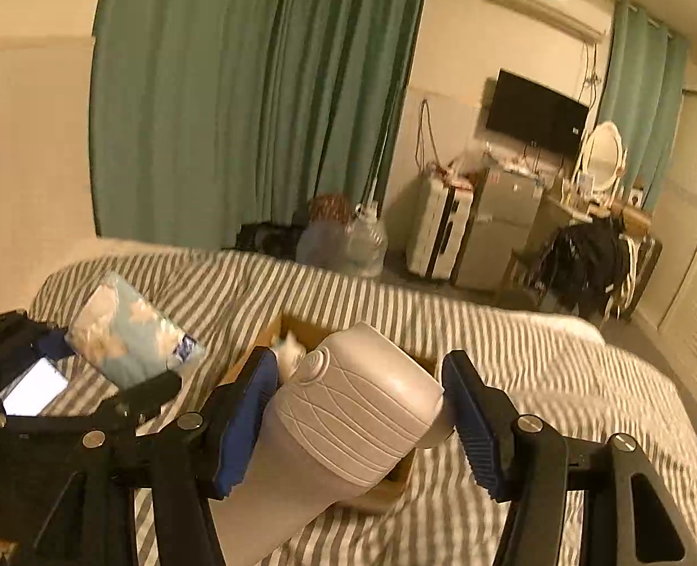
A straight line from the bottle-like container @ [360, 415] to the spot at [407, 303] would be 22.4 inches long.
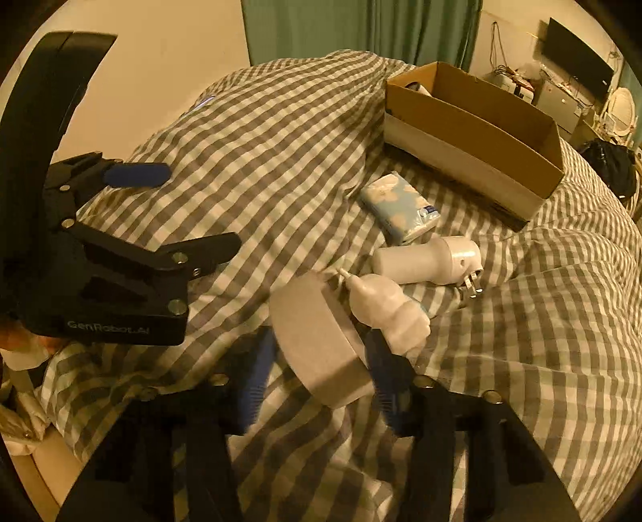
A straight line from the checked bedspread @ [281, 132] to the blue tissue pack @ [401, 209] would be 5.7 inches long.
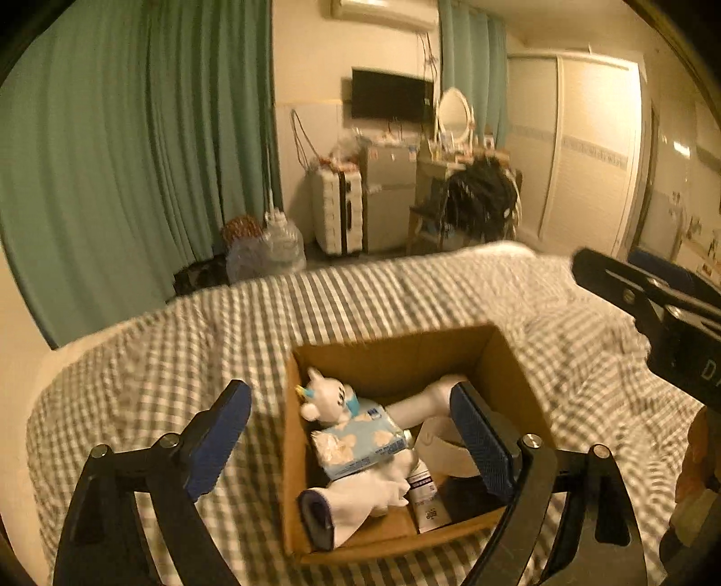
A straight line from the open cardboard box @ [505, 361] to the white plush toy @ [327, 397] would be 6.6 inches long.
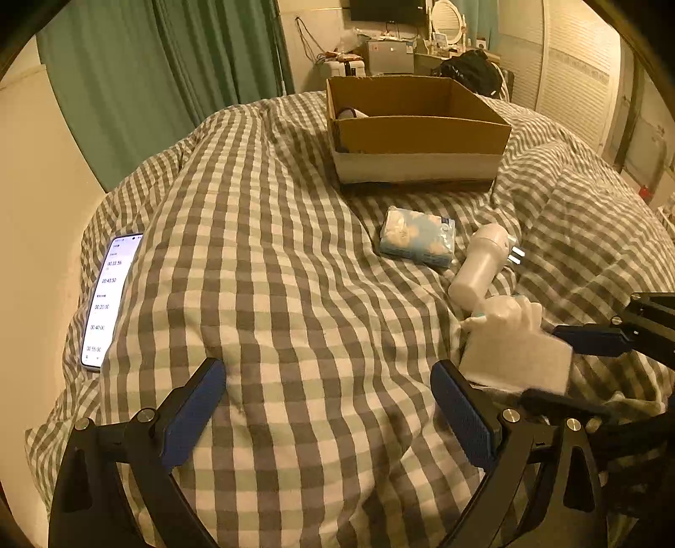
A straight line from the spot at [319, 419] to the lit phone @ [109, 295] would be 9.5 inches long.
